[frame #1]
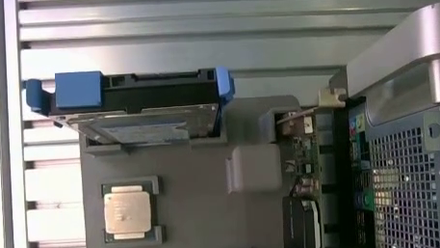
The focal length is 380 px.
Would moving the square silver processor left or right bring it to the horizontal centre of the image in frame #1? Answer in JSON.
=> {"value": "right"}
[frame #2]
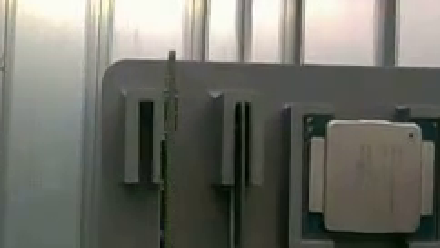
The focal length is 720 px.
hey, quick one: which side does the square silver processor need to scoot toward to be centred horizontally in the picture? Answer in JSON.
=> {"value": "left"}
